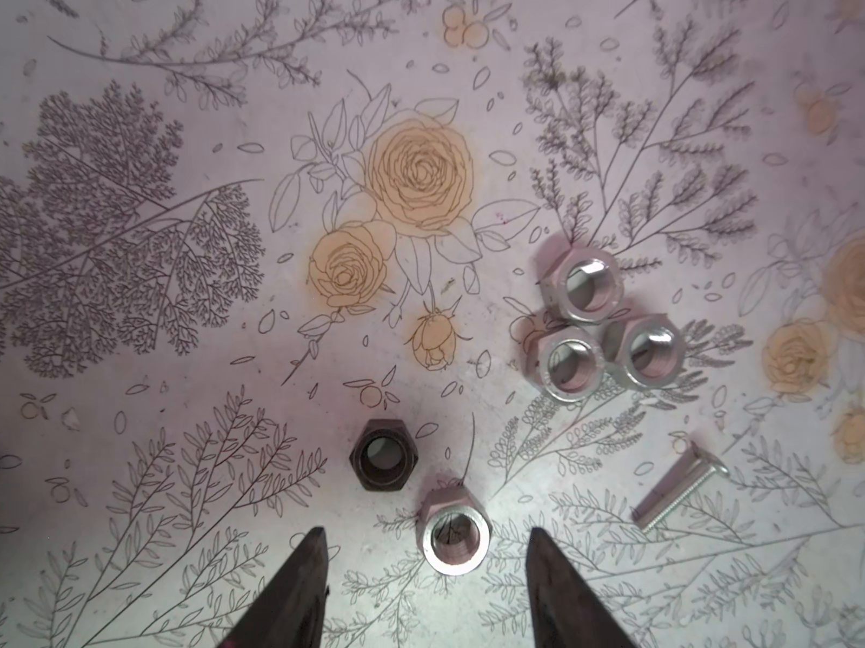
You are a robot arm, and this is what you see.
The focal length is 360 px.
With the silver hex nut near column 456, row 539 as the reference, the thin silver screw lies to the right in the picture.
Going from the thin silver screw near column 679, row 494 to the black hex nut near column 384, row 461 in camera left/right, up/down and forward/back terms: 10.6 centimeters left, 1.3 centimeters up and 0.5 centimeters back.
